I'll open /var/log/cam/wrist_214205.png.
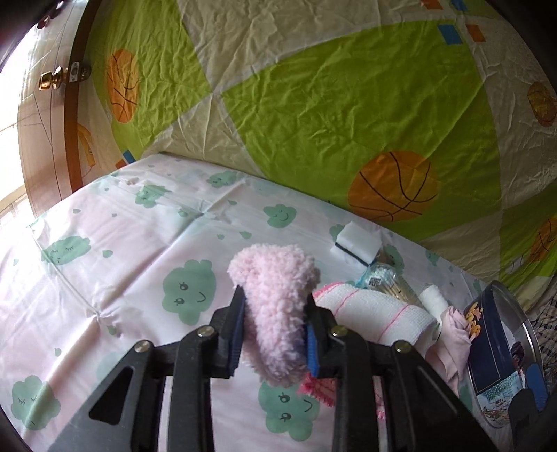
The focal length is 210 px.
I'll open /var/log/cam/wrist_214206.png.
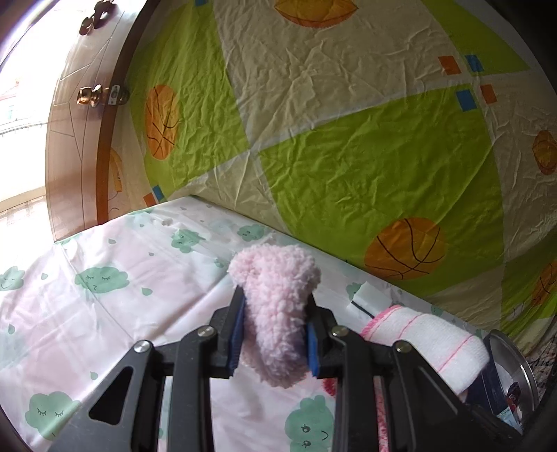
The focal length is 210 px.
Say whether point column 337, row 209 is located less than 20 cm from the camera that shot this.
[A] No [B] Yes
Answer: [A] No
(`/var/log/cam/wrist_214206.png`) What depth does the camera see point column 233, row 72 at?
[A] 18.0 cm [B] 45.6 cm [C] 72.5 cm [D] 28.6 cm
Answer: [D] 28.6 cm
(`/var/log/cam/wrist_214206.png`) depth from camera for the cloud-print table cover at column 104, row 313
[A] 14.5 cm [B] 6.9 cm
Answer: [A] 14.5 cm
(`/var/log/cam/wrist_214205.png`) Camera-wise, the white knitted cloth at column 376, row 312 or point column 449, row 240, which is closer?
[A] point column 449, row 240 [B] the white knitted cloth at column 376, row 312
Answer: [B] the white knitted cloth at column 376, row 312
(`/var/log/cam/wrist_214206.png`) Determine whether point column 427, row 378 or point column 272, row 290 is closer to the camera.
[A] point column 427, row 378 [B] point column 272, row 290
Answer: [A] point column 427, row 378
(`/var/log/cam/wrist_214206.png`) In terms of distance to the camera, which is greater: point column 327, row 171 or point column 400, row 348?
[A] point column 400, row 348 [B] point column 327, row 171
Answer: [B] point column 327, row 171
